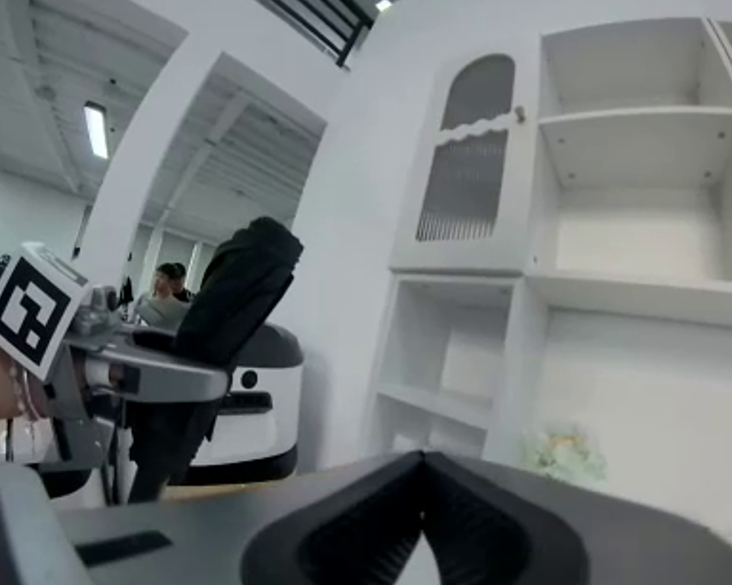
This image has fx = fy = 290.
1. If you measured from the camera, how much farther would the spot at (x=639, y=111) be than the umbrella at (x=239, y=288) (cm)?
Roughly 7.4 cm.
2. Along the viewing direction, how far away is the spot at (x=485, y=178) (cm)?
Roughly 49.7 cm.
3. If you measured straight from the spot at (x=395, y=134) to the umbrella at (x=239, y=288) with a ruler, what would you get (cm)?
Roughly 119.8 cm.
